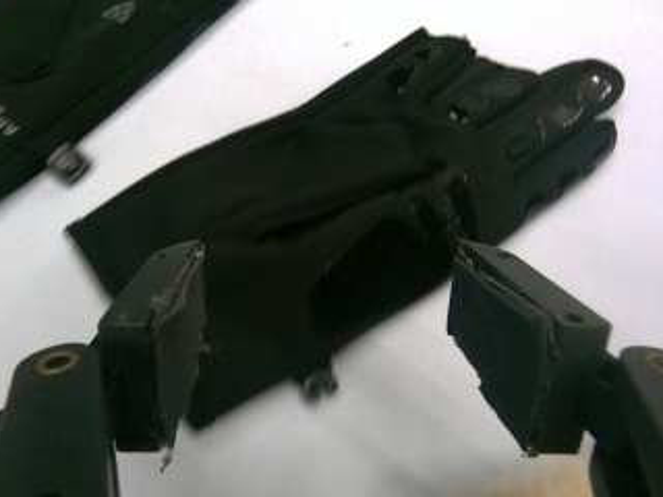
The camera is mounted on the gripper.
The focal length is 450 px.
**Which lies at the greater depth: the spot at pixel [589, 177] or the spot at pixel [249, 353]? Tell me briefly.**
That would be the spot at pixel [589, 177].

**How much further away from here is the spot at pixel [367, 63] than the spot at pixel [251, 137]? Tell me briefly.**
The gap is 2.8 cm.

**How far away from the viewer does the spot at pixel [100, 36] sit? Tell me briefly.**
Maybe 19.7 cm.

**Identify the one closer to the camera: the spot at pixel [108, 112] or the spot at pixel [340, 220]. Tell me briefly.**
I'd say the spot at pixel [340, 220].

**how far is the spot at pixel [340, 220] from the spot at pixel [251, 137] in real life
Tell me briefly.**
5.5 cm or so.

